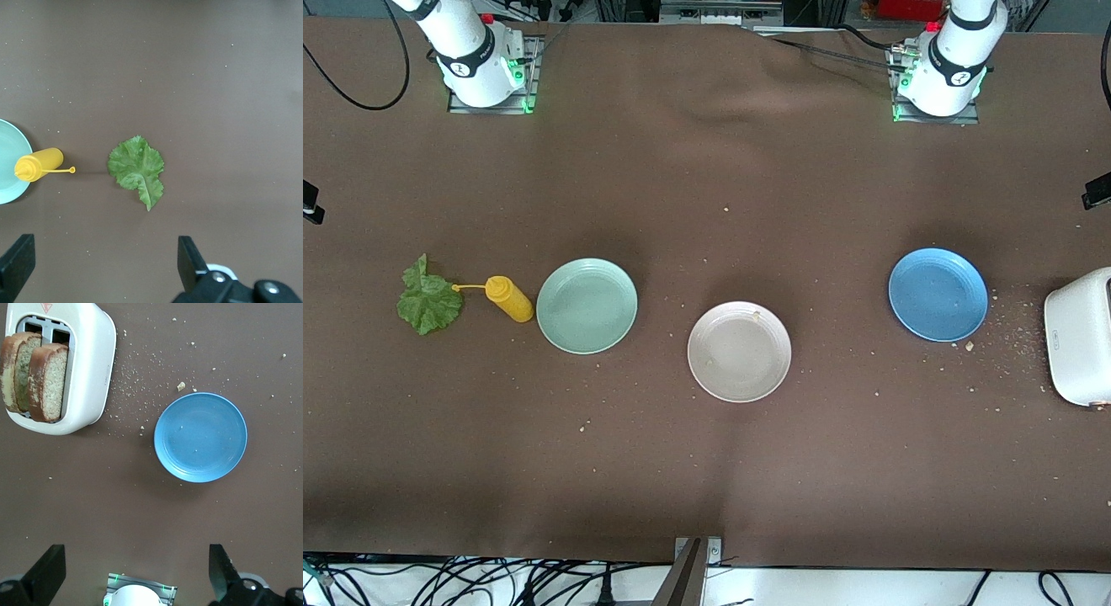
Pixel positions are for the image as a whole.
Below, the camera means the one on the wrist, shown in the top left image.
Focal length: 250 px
1. What 3D move, in the hand's own frame, puts the fingertips on the yellow squeeze bottle at pixel <39, 164>?
Left by 131 mm, up by 11 mm and forward by 254 mm
2. how much to nudge the hand left or right for the green lettuce leaf at pixel <137, 166>
Right by 43 mm
3. Along the gripper's pointing direction, would the green lettuce leaf at pixel <137, 166> lie beyond a 600 mm advance?
No
